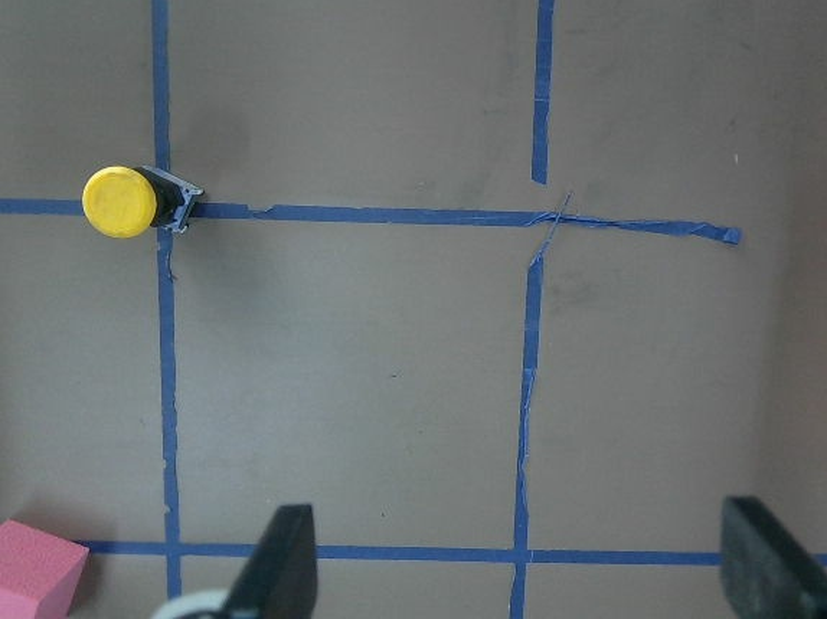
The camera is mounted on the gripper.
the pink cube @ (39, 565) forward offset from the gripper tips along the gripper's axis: 255 millimeters.
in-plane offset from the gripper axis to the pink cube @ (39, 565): 291 millimeters to the left / 159 millimeters down.
